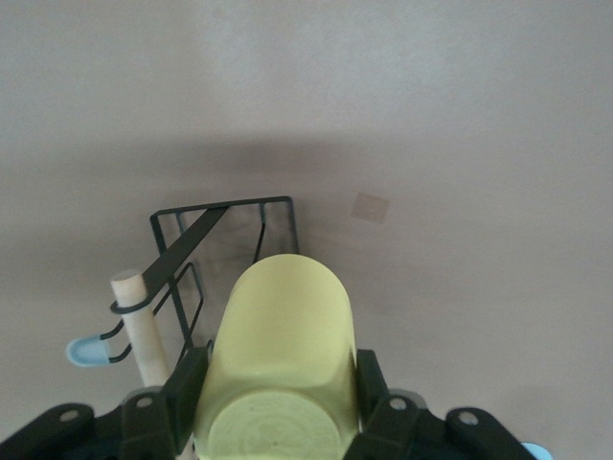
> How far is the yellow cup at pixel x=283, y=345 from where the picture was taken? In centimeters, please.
13.7 cm
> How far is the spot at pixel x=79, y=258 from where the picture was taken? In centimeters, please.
36.7 cm
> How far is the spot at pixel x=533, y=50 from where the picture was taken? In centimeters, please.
28.6 cm
